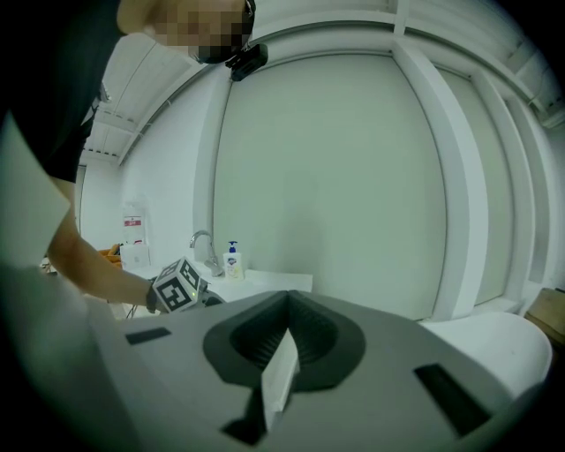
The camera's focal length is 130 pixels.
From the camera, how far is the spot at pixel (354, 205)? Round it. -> 0.66 m.
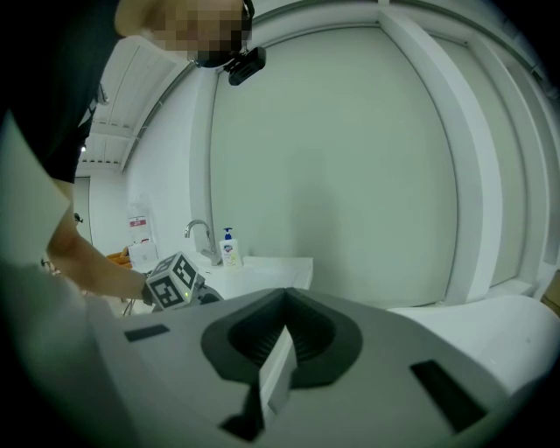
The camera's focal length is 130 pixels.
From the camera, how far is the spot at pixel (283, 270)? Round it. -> 0.56 m.
